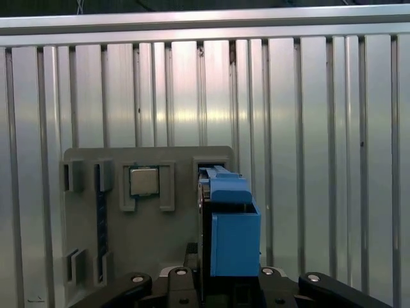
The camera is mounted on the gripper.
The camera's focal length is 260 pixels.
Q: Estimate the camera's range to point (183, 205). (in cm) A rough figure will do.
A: 31 cm.
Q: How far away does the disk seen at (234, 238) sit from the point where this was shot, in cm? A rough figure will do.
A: 10 cm.
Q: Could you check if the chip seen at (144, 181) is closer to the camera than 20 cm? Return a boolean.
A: False
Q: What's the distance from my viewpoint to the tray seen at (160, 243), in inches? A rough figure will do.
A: 12 in.
